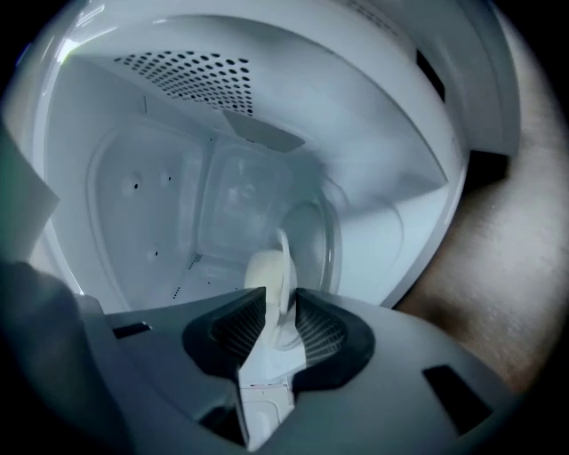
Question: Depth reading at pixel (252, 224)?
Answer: approximately 31.8 centimetres

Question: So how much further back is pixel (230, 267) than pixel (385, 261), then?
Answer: approximately 25.7 centimetres

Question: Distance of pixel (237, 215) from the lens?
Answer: approximately 30.2 centimetres

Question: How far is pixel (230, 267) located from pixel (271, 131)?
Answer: approximately 32.1 centimetres

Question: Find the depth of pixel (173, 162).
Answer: approximately 15.0 centimetres

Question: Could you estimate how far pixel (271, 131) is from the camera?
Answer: approximately 10.6 centimetres

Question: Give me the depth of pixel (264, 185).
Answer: approximately 27.9 centimetres

